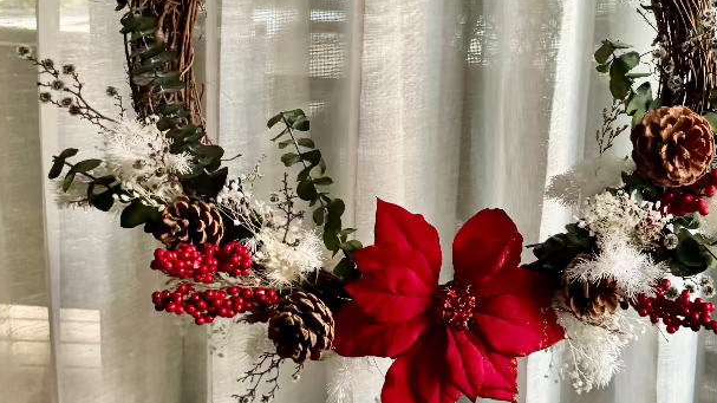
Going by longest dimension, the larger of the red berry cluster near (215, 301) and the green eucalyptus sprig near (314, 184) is the green eucalyptus sprig.
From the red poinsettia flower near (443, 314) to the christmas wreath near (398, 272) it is 4.1 centimeters.
